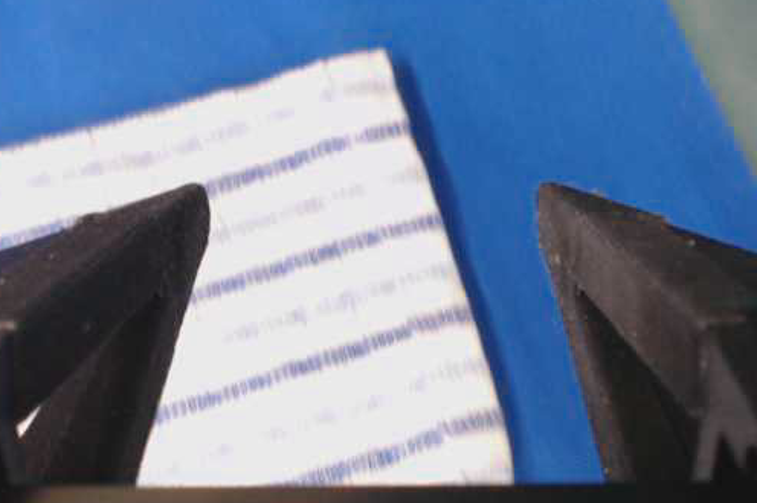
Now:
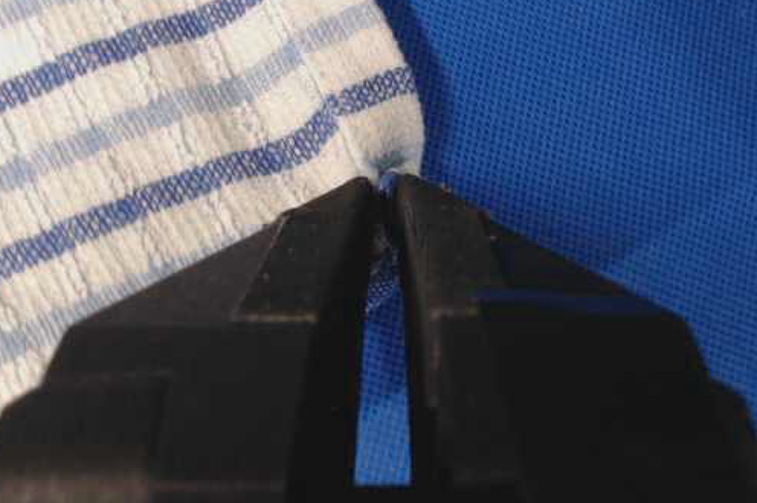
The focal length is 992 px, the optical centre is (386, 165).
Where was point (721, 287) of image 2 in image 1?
out of view
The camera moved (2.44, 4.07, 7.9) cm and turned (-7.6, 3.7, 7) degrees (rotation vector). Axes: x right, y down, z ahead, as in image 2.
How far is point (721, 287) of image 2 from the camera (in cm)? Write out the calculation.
Match in image 1: out of view, so can't triangulate
Depth by eye: about 17.9 cm
